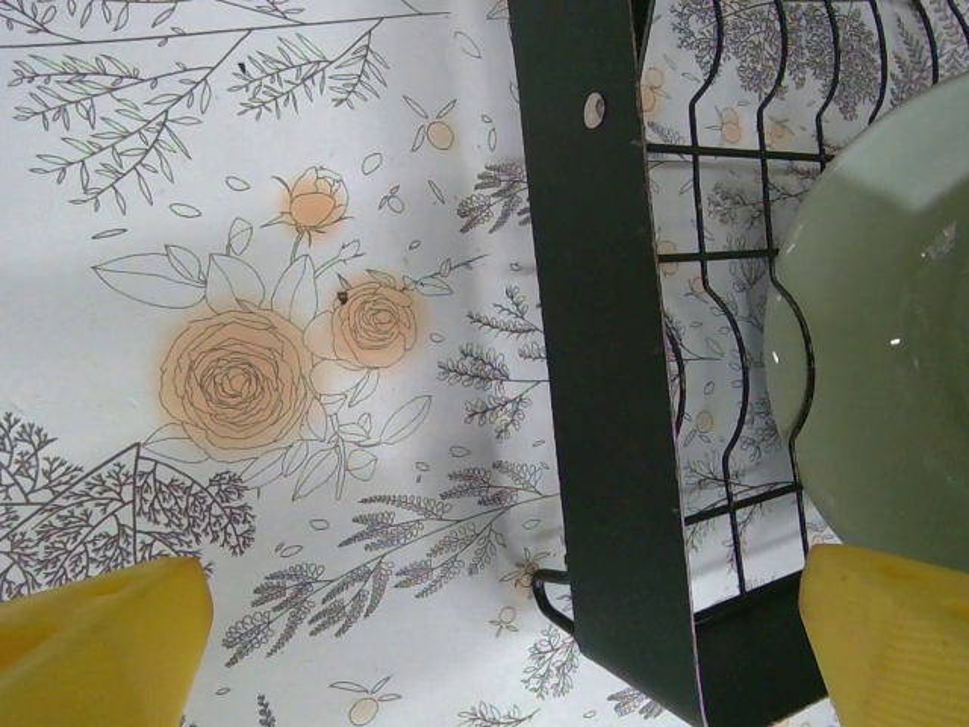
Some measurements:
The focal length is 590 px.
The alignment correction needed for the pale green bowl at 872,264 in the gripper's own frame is 140 millimetres to the right and 11 millimetres up.
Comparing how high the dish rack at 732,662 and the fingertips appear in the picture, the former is lower.
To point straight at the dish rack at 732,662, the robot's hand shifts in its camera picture down.
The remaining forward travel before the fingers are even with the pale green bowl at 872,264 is 143 millimetres.
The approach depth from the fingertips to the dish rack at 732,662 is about 45 millimetres.
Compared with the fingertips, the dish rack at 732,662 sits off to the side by 68 millimetres to the right.
